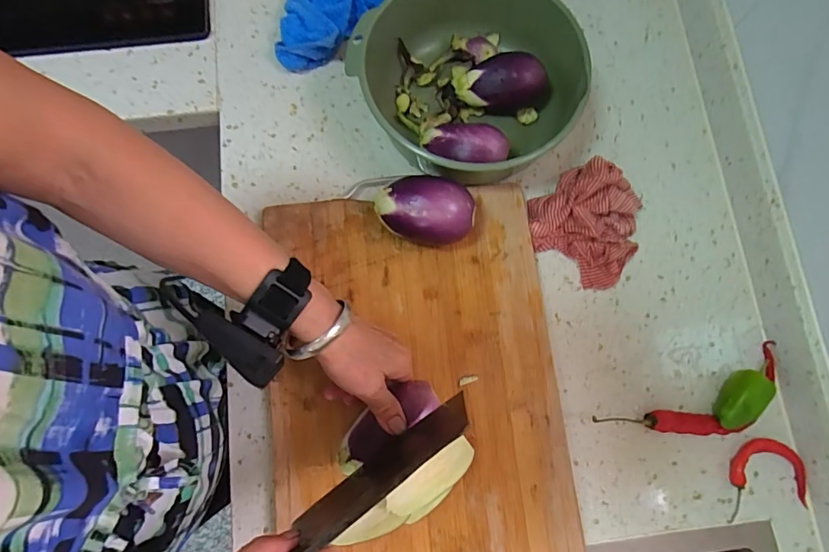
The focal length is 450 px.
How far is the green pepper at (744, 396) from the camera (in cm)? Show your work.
Edges: (763, 371), (720, 426)
Real size ≈ 7.1 cm
Size in pixels = sqrt((763 - 720)^2 + (426 - 371)^2) = 70 px
Depth = focal length * real size / size in pixels = 450 * 7.1 / 70 = 45.6 cm
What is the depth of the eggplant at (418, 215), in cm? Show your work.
Edges: (374, 208), (475, 208)
Real size ≈ 10.2 cm
Size in pixels = 475 - 374 = 101 px
Depth = focal length * real size / size in pixels = 450 * 10.2 / 101 = 45.4 cm
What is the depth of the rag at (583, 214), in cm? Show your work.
Edges: (594, 157), (593, 290)
Real size ≈ 14.5 cm
Size in pixels = sqrt((594 - 593)^2 + (290 - 157)^2) = 133 px
Depth = focal length * real size / size in pixels = 450 * 14.5 / 133 = 49.1 cm
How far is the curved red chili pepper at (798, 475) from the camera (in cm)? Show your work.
Edges: (794, 449), (732, 520)
Real size ≈ 9.4 cm
Size in pixels = sqrt((794 - 732)^2 + (520 - 449)^2) = 94 px
Depth = focal length * real size / size in pixels = 450 * 9.4 / 94 = 45.0 cm
